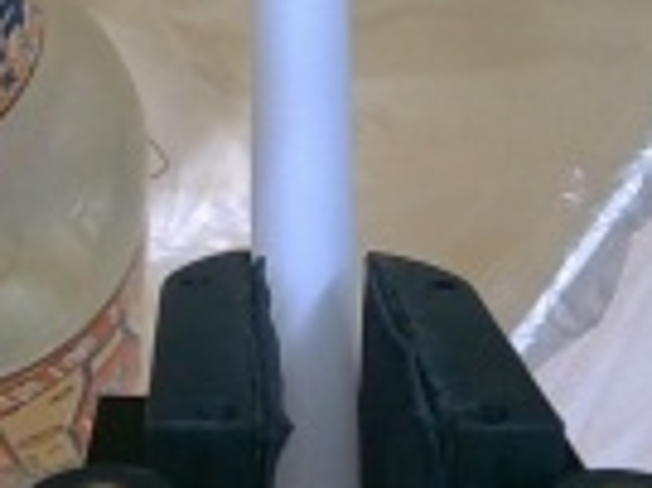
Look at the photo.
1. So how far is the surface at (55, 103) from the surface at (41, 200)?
1.2 centimetres.
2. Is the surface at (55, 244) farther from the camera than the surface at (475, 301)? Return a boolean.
True
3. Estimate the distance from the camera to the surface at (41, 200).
12.5 centimetres.
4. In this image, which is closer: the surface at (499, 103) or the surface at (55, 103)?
The surface at (55, 103).
